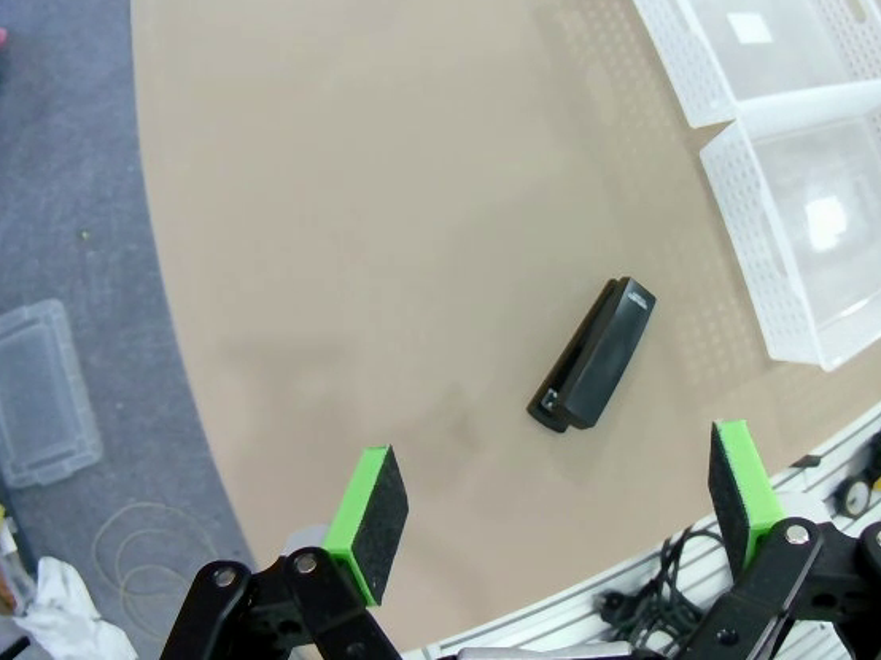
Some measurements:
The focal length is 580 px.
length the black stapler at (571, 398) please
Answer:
0.119 m
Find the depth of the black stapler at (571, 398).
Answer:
0.364 m
